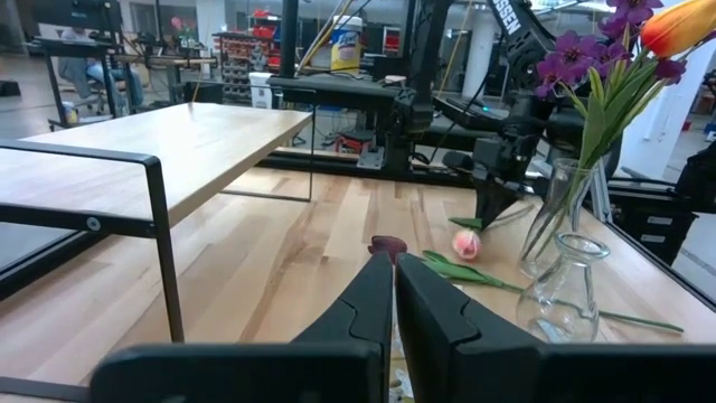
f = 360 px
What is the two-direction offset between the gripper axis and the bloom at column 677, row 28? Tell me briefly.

You'd move 8.6 in to the right and 3.4 in up.

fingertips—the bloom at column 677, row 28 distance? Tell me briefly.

About 12.0 in.

